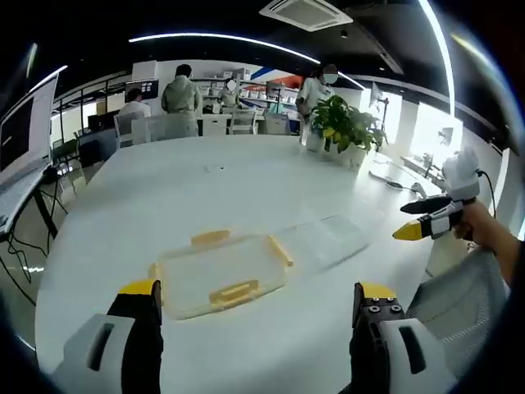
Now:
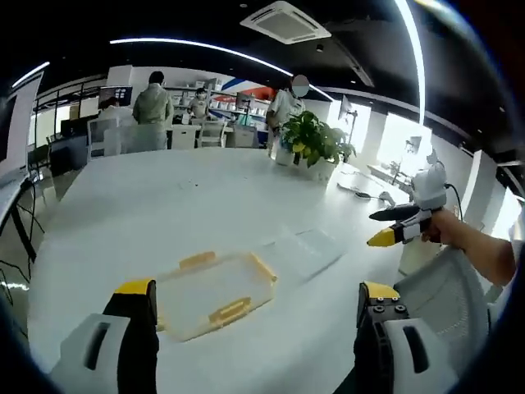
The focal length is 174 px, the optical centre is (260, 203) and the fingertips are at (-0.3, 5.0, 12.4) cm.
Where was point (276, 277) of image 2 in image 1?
[292, 262]
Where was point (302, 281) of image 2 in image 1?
[322, 268]
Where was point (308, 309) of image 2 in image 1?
[322, 300]
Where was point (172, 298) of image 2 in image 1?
[179, 276]
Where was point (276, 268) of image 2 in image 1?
[294, 253]
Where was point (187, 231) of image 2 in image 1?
[206, 211]
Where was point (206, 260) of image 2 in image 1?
[219, 239]
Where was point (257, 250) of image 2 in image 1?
[275, 233]
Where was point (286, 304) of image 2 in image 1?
[299, 291]
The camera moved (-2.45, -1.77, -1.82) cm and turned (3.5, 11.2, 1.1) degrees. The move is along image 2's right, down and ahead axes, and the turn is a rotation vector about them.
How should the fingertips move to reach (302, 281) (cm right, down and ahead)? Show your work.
Same point in image 1: (322, 268)
Lens distortion: too large to triangulate
Depth by eye ≈ 27.2 cm
Right of the camera ≈ 7.2 cm
Down from the camera ≈ 13.6 cm
Offset = (right, down, depth) - fingertips = (7.2, 13.6, 27.2) - (-0.3, 5.0, 12.4) = (7.5, 8.6, 14.8) cm
Between the fingers? no
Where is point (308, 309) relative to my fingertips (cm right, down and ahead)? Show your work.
Same point in image 1: (322, 300)
Lens distortion: too large to triangulate
Depth by eye ≈ 22.1 cm
Right of the camera ≈ 7.2 cm
Down from the camera ≈ 16.2 cm
Offset = (right, down, depth) - fingertips = (7.2, 16.2, 22.1) - (-0.3, 5.0, 12.4) = (7.5, 11.2, 9.7) cm
Between the fingers? no
